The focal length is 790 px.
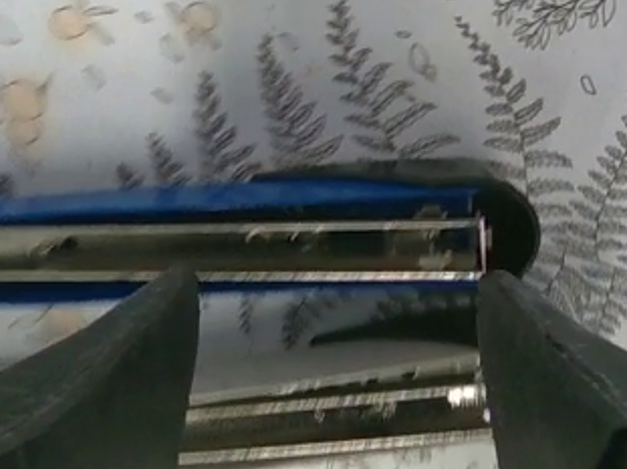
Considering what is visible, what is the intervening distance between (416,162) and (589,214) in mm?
44

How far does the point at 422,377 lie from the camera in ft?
0.605

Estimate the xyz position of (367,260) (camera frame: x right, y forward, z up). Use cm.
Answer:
(1.2, 17.5, -0.6)

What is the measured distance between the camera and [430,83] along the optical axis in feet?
0.615

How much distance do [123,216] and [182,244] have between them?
0.015m

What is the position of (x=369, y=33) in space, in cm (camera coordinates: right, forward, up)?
(1.4, 18.6, 4.8)

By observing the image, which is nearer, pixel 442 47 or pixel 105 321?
pixel 105 321

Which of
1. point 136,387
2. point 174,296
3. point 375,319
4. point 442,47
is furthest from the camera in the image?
point 375,319

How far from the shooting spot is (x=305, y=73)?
191 mm

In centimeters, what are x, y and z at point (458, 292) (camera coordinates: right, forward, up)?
(3.7, 20.1, -1.5)

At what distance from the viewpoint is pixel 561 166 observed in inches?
7.44

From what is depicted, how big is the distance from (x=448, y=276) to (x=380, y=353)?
29mm

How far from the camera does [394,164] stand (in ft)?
0.638

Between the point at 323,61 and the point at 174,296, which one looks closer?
the point at 174,296

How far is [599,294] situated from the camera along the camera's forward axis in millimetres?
197

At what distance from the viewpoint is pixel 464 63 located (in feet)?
0.607

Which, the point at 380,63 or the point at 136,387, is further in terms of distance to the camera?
the point at 380,63

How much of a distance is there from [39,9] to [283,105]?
0.214 ft

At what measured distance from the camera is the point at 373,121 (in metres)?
0.192

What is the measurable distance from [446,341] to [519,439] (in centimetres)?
8.1

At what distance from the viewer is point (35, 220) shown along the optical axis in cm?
18.5

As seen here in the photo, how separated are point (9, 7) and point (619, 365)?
0.168 metres

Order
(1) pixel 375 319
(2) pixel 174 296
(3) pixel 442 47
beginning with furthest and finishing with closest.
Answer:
(1) pixel 375 319, (3) pixel 442 47, (2) pixel 174 296
